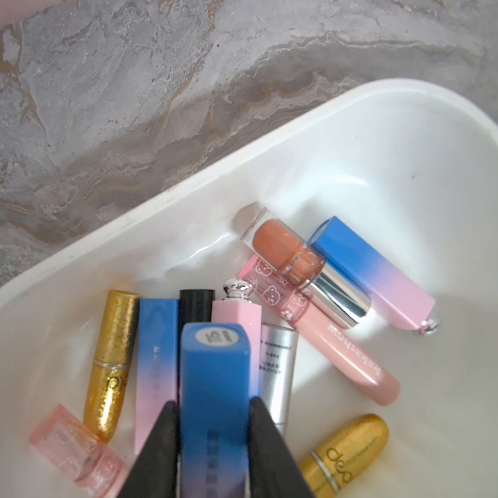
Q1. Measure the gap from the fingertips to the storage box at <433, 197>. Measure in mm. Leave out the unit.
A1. 149

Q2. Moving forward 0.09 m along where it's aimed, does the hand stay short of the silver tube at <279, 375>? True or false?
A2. False.

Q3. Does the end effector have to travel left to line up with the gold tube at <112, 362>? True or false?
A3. True.

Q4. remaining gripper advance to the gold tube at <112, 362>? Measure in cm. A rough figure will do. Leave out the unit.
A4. 4

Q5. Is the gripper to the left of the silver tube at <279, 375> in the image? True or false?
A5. True.

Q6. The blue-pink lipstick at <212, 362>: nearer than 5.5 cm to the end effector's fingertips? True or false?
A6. True.

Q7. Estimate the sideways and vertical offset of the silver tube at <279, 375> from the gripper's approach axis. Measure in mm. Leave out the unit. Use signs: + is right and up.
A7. (34, -35)

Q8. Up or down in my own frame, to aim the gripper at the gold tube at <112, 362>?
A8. down

